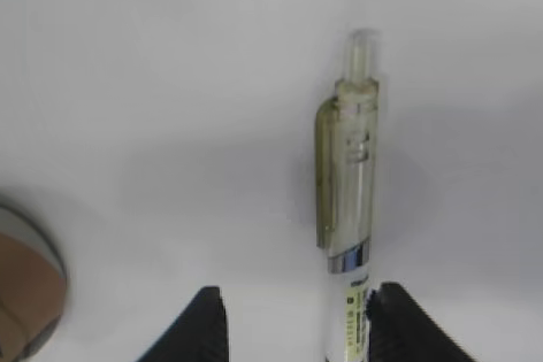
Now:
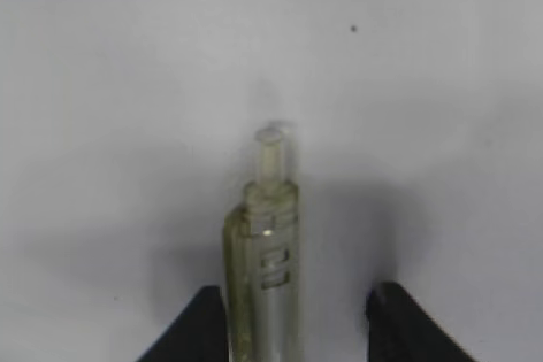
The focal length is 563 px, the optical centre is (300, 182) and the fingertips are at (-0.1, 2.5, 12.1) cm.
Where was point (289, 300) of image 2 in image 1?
[367, 175]
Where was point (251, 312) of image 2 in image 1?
[333, 188]
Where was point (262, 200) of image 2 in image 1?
[350, 91]
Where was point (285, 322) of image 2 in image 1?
[362, 194]
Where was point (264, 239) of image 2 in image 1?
[349, 122]
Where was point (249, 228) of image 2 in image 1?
[338, 114]
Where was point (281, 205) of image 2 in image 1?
[364, 95]
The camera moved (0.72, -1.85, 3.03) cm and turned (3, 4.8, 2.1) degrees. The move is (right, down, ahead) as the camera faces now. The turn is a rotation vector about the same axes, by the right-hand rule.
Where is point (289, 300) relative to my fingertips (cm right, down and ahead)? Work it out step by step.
Same point in image 1: (367, 175)
Lens distortion: small
Corrected for the turn = (367, 175) rotated by (-3, -4.8, -2.1) degrees = (320, 203)
Parallax in y = 203 - 300 = -97 px
Pixels from centre = 203 - 182 = 21 px
Depth = (focal length · move down - pixels from centre · move ahead) / parallax = (563 · (-1.85) - 21 · 3.03) / (-97) = (-1041.55 - 63.63) / (-97) = -1105.18 / (-97) = 11.4 cm
Right of the camera = (x - centre x) · depth / focal length = (289 - 300) · 11.4 / 563 = -0.2 cm
Down from the camera = (y - centre y) · depth / focal length = (300 - 182) · 11.4 / 563 = 2.4 cm
Offset = (right, down, depth) - fingertips = (-0.2, 2.4, 11.4) - (-0.1, 2.5, 12.1) = (-0.1, -0.1, -0.7) cm
Between the fingers? yes
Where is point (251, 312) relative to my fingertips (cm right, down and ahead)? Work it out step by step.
Same point in image 1: (333, 188)
Lens distortion: small
Corrected for the turn = (333, 188) rotated by (-3, -4.8, -2.1) degrees = (287, 217)
Parallax in y = 217 - 312 = -95 px
Pixels from centre = 217 - 182 = 35 px
Depth = (focal length · move down - pixels from centre · move ahead) / parallax = (563 · (-1.85) - 35 · 3.03) / (-95) = (-1041.55 - 106.05) / (-95) = -1147.6 / (-95) = 12.1 cm
Right of the camera = (x - centre x) · depth / focal length = (251 - 300) · 12.1 / 563 = -1.1 cm
Down from the camera = (y - centre y) · depth / focal length = (312 - 182) · 12.1 / 563 = 2.8 cm
Offset = (right, down, depth) - fingertips = (-1.1, 2.8, 12.1) - (-0.1, 2.5, 12.1) = (-1.0, 0.3, 0.0) cm
Between the fingers? yes
